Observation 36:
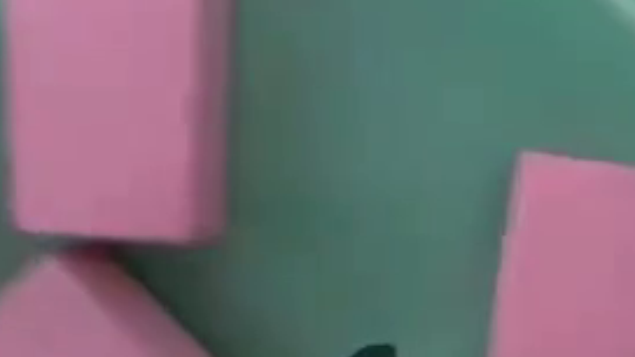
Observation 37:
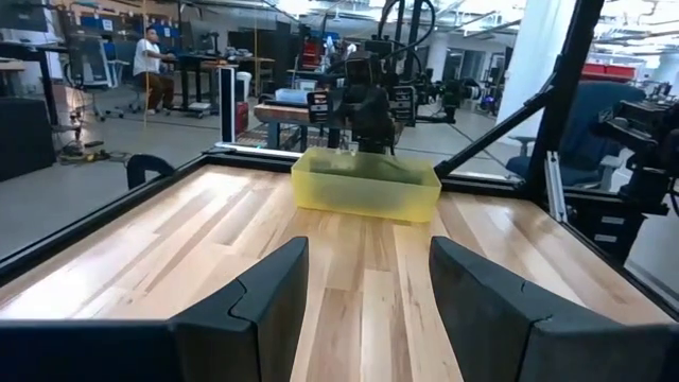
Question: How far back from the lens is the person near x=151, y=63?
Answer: ~4620 millimeters.

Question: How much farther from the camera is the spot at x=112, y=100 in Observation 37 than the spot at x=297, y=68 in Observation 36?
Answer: 4517 millimeters.

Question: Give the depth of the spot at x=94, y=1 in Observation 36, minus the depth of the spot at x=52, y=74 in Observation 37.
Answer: -3577 millimeters.

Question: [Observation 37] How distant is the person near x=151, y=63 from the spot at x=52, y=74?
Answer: ~1185 millimeters.

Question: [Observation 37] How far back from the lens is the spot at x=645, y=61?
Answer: ~3706 millimeters.

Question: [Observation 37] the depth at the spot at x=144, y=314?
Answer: ~328 millimeters.

